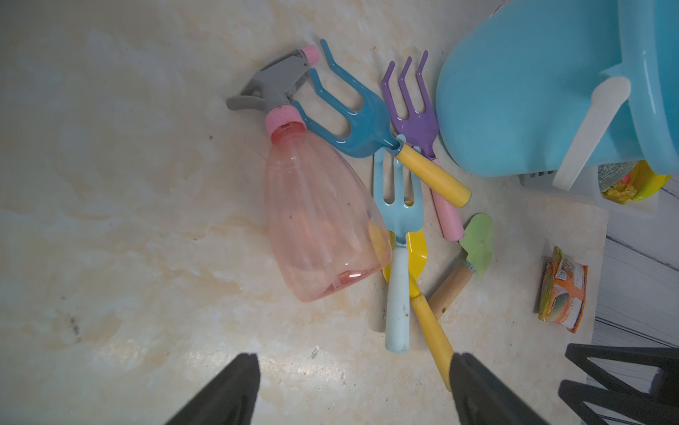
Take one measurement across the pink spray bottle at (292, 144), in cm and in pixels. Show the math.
Real size: about 17.2 cm
Edges: (263, 68), (347, 285)
Size in the image = sqrt((347 - 263)^2 + (285 - 68)^2) = 233 px
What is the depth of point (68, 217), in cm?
14.8
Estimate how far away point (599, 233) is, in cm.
60.5
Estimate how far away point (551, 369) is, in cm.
47.7
